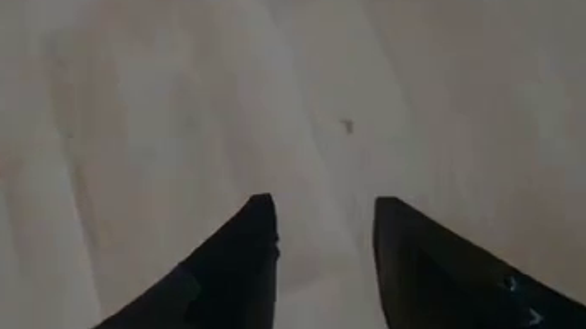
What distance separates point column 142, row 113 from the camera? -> 27.5 centimeters
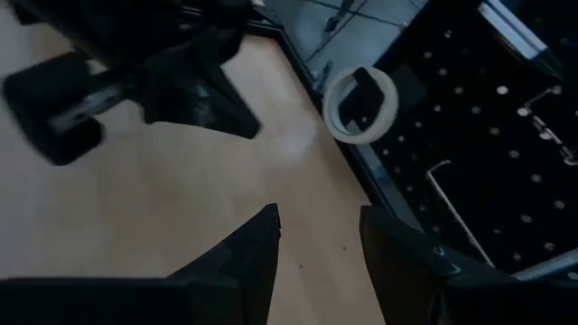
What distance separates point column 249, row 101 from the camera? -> 45.4 centimeters
